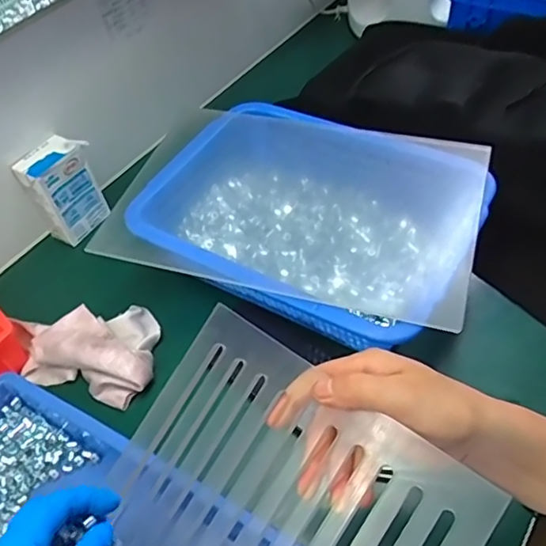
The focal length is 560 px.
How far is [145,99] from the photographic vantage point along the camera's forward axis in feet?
2.221

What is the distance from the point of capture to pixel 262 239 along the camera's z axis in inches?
23.24

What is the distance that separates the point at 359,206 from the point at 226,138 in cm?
17.3

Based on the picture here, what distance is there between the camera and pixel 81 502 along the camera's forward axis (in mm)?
341

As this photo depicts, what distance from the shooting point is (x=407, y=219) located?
59.5 cm

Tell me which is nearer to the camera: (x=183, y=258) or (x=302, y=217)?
(x=183, y=258)

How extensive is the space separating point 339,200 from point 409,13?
0.496 metres

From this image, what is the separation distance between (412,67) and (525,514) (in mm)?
471

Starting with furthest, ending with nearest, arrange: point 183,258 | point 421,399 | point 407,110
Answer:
point 407,110 > point 183,258 > point 421,399

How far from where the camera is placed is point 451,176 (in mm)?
553

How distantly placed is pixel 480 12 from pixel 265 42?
1.060 ft

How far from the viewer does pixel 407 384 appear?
1.048ft

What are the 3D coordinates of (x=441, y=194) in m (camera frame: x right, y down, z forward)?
(0.165, -0.077, 0.547)

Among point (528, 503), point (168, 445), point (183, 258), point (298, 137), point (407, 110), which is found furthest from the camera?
point (407, 110)

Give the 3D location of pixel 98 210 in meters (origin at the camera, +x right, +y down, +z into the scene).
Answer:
(-0.211, -0.075, 0.674)

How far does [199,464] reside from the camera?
16.45 inches

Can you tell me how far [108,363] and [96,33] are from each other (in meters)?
0.373

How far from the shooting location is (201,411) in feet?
1.326

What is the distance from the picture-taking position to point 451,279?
0.469 m

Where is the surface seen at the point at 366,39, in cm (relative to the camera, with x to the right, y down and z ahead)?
(14.7, -36.7, 87.7)

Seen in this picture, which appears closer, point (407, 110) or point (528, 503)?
point (528, 503)

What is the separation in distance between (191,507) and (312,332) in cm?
19.9

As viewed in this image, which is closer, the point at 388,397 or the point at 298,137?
the point at 388,397
